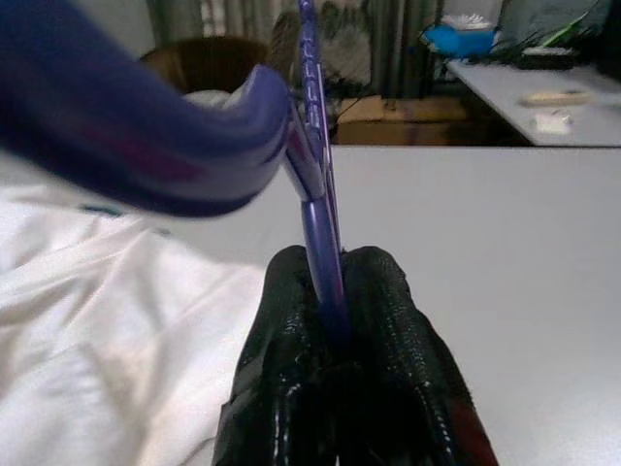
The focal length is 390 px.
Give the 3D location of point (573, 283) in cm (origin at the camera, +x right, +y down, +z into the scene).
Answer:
(22.3, 4.6, 33.3)

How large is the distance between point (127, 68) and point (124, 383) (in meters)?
0.201

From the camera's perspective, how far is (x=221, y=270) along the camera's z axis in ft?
0.974

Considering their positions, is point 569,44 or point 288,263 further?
point 569,44

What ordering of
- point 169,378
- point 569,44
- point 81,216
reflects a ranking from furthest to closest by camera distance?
point 569,44
point 81,216
point 169,378

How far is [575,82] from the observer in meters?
0.908

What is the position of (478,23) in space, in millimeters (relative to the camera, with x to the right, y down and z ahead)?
(505, -618, 1181)

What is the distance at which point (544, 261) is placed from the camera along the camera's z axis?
0.359 meters

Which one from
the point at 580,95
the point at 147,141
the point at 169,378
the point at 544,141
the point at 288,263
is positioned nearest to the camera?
the point at 147,141

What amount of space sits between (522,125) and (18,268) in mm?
724

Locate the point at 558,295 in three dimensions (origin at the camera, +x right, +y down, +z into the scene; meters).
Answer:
(0.202, 0.054, 0.321)

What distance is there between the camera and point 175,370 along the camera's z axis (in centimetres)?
22.3

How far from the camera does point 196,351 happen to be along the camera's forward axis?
235mm

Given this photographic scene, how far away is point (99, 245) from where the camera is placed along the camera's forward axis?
27.4 centimetres

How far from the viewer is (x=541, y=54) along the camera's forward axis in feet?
3.349

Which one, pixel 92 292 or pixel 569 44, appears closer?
pixel 92 292

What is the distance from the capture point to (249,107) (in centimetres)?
6.6

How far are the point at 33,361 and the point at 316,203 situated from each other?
20.6cm

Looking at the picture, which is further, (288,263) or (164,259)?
(164,259)

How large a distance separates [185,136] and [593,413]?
288 mm

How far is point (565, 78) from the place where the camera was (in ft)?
3.080

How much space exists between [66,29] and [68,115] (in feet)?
0.034
